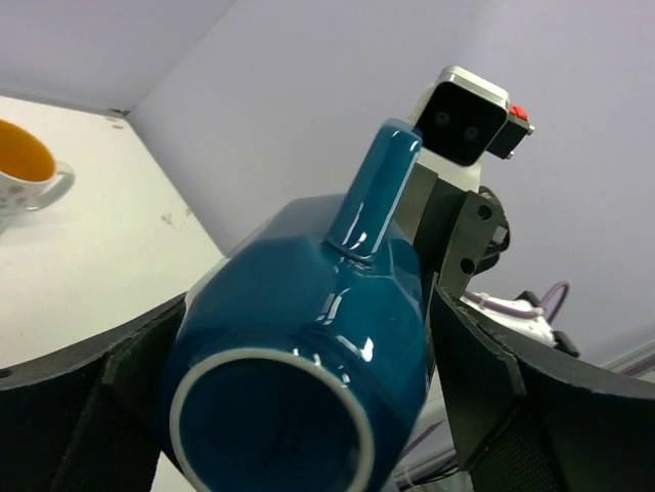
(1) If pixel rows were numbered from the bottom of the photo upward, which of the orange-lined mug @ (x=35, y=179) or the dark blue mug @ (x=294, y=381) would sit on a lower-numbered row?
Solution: The dark blue mug.
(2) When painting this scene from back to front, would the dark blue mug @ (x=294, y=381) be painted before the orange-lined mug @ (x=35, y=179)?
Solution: No.
